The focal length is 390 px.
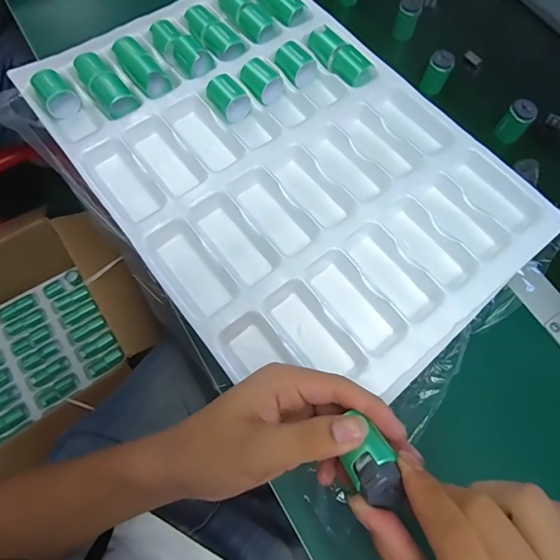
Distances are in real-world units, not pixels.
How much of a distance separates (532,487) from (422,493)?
1.99 inches

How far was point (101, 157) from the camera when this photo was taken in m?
0.369

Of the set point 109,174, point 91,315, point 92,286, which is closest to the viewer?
point 109,174

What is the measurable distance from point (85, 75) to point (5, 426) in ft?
2.466

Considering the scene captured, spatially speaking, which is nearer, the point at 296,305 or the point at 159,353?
the point at 296,305

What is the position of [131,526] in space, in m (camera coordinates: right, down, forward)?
(-0.150, 0.250, 0.395)

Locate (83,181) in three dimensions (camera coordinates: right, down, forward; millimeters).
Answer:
(-177, -89, 353)

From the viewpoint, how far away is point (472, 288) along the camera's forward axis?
1.044ft

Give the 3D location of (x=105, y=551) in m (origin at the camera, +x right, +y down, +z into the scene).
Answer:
(-0.158, 0.247, 0.355)

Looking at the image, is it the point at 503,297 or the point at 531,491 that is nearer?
the point at 531,491

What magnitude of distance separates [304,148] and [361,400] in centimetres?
24.7

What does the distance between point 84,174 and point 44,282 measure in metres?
0.677

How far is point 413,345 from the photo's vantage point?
0.983 ft

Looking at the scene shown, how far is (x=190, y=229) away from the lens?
340 mm

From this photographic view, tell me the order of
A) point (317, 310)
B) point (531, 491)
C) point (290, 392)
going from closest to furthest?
1. point (531, 491)
2. point (290, 392)
3. point (317, 310)

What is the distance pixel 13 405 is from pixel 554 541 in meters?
0.958

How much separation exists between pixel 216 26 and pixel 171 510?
0.514 meters

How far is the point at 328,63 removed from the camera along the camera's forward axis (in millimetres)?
411

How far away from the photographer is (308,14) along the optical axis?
0.431 m

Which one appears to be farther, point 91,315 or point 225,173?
point 91,315

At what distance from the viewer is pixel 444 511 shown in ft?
0.558

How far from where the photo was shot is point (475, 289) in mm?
317

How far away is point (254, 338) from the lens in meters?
0.321
